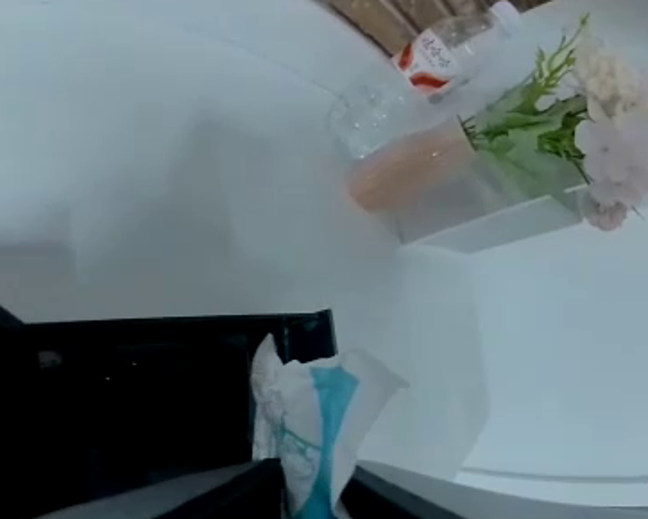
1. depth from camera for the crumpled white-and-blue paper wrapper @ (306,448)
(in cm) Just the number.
7.5
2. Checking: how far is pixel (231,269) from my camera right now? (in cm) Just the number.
17.9
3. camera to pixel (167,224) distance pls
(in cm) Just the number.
15.6
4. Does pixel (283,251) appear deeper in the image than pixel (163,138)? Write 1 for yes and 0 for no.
1
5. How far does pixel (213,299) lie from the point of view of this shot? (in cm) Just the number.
16.3
